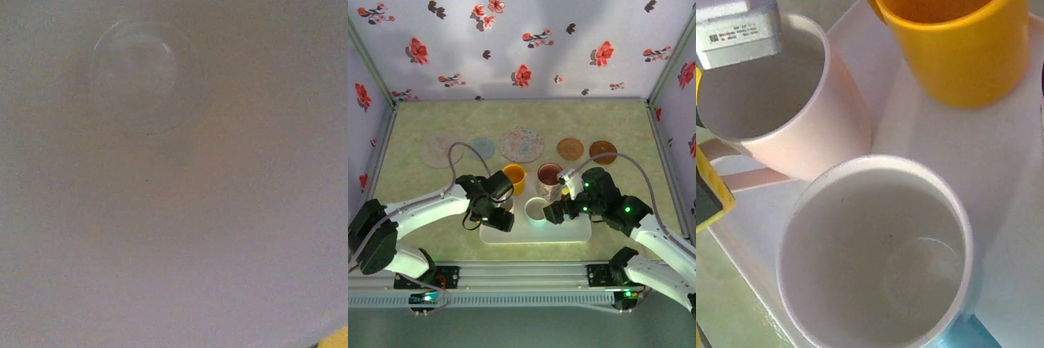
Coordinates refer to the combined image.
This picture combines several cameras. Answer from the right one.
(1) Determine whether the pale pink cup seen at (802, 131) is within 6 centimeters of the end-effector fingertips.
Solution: No
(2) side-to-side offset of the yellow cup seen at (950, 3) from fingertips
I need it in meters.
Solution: Right by 0.037 meters
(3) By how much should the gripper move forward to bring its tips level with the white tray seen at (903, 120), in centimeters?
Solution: 21.9 centimeters
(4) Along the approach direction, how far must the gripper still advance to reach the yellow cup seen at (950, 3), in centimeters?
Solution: 24.0 centimeters
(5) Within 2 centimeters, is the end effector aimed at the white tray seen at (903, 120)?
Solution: No
